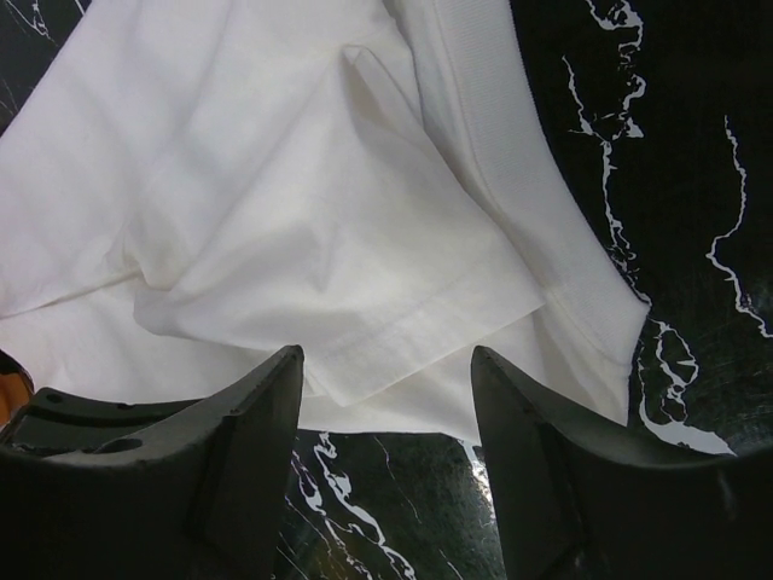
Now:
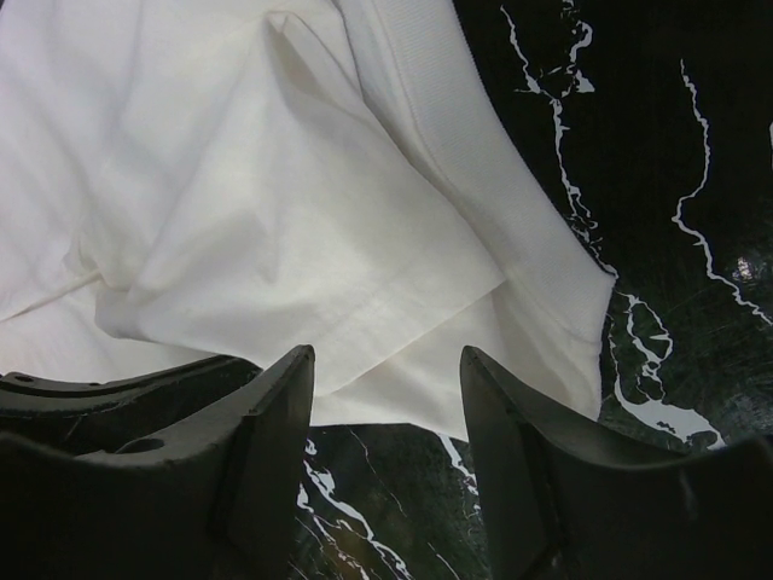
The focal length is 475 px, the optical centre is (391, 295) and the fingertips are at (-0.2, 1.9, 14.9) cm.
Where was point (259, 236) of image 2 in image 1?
[311, 247]
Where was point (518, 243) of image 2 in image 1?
[560, 269]
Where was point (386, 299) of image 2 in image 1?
[429, 311]
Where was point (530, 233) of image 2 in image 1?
[573, 260]
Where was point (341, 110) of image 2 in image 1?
[403, 138]
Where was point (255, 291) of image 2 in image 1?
[303, 297]
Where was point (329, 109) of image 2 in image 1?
[391, 136]
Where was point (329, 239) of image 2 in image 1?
[381, 254]
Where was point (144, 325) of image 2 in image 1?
[185, 324]
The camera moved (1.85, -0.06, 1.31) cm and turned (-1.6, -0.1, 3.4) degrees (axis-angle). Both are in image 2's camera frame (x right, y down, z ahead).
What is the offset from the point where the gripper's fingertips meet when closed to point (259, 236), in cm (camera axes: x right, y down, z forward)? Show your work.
Match in image 1: (311, 247)
Lens distortion: small
Without the rotation = (311, 247) rotated by (1.6, 0.1, -3.4) degrees = (308, 238)
Disparity in x = 308 − 259 = 49 px
Pixels from centre = 308 − 391 = -83 px
Depth = (focal length × move right − pixels from centre × move ahead) ÷ disparity = (475 × 1.85 − (-83) × 1.31) ÷ 49 = (878.75 − (-108.73)) ÷ 49 = 987.48 ÷ 49 = 20.2 cm
Right of the camera = (x − centre x) × depth ÷ focal length = (259 − 391) × 20.2 ÷ 475 = -5.6 cm
Down from the camera = (y − centre y) × depth ÷ focal length = (236 − 295) × 20.2 ÷ 475 = -2.5 cm
Offset = (right, down, depth) − fingertips = (-5.6, -2.5, 20.2) − (-0.2, 1.9, 14.9) = (-5.4, -4.4, 5.3) cm
Between the fingers? no
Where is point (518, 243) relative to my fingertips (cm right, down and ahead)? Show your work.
Match in image 1: (560, 269)
Lens distortion: small
Without the rotation = (560, 269) rotated by (1.6, 0.1, -3.4) degrees = (559, 246)
Disparity in x = 559 − 518 = 41 px
Pixels from centre = 559 − 391 = 168 px
Depth = (focal length × move right − pixels from centre × move ahead) ÷ disparity = (475 × 1.85 − 168 × 1.31) ÷ 41 = (878.75 − 220.08) ÷ 41 = 658.67 ÷ 41 = 16.1 cm
Right of the camera = (x − centre x) × depth ÷ focal length = (518 − 391) × 16.1 ÷ 475 = 4.3 cm
Down from the camera = (y − centre y) × depth ÷ focal length = (243 − 295) × 16.1 ÷ 475 = -1.8 cm
Offset = (right, down, depth) − fingertips = (4.3, -1.8, 16.1) − (-0.2, 1.9, 14.9) = (4.5, -3.7, 1.2) cm
Between the fingers? no
